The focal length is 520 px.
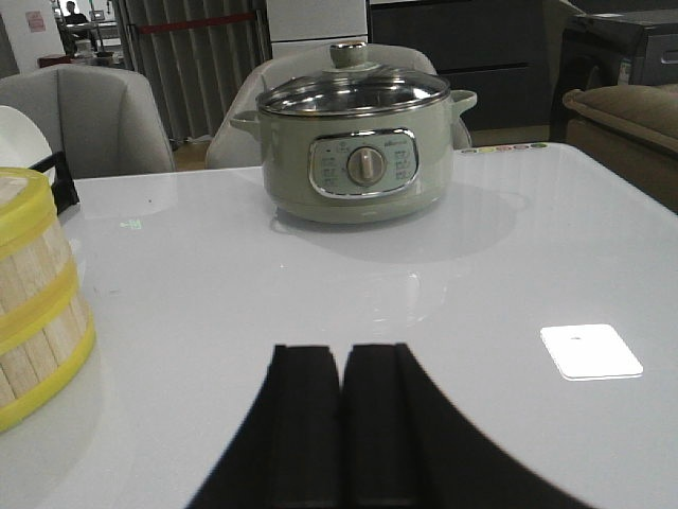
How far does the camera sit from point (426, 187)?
0.614m

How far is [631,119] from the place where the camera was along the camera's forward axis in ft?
4.485

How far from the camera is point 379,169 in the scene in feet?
1.869

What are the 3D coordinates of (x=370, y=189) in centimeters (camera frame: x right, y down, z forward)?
(3.9, -5.9, 57.8)

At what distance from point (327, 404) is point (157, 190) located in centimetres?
78.1

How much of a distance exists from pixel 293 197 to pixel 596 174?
43.4cm

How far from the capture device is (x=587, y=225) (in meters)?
0.593

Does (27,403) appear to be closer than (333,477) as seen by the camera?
No

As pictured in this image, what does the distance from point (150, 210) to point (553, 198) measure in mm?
545

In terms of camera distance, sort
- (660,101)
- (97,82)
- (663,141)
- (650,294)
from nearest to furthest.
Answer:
1. (650,294)
2. (97,82)
3. (663,141)
4. (660,101)

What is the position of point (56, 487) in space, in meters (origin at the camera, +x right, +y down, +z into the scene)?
(-0.171, 0.150, 0.322)

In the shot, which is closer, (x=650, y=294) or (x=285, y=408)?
(x=285, y=408)

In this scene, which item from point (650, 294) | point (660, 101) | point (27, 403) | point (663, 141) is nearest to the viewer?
point (27, 403)

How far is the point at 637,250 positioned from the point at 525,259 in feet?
0.366

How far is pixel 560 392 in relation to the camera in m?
0.361

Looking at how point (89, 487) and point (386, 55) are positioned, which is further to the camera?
point (386, 55)

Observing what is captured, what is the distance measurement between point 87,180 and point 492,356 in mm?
754

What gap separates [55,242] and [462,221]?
43.2cm

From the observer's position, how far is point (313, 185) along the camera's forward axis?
0.585 meters

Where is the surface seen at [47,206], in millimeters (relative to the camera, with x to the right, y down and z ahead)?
(-218, -27, 399)

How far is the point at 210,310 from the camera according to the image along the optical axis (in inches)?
19.29

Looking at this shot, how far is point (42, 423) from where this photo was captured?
0.373 m

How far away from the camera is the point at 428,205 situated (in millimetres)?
639
